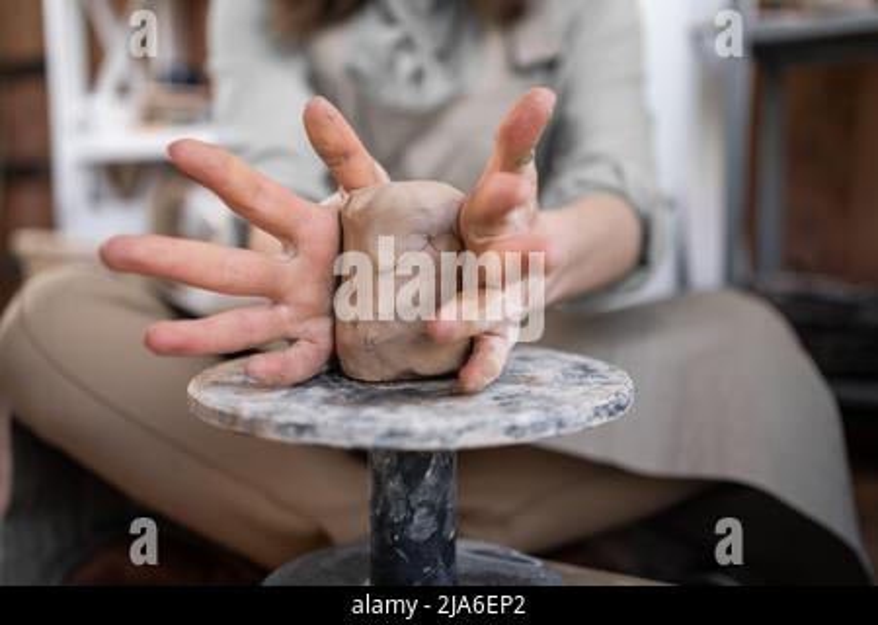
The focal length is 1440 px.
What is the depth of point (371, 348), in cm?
83.4
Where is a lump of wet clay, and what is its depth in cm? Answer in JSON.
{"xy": [406, 235], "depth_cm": 83.4}
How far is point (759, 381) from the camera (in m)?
1.238
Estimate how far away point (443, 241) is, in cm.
83.9
